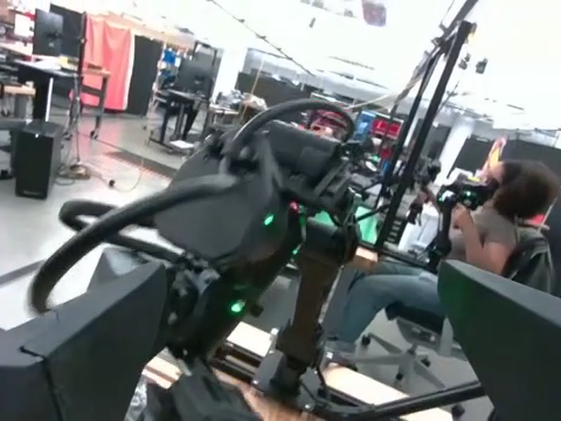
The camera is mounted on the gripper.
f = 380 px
(1) is point 404,271 nearer to camera compared to point 188,143
Solution: Yes
(2) Guess how far point 69,45 is from the lens. (Unit: m)
Solution: 4.14 m
(3) What depth would a depth sensor at the camera report for point 366,350? (Unit: m)
Solution: 2.29 m
(4) Depth to point 70,71, please. (Unit: m)
Solution: 4.00 m
(5) How far does the camera sit from point 123,322? (Unit: m)
Solution: 0.08 m
